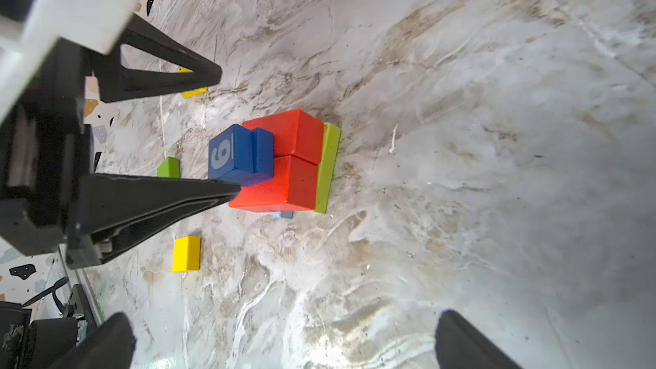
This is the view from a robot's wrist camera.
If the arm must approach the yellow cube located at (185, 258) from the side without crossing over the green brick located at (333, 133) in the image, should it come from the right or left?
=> left
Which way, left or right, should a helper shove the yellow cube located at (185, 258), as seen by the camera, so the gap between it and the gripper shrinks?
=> right
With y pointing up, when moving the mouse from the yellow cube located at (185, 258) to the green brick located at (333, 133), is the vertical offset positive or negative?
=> positive
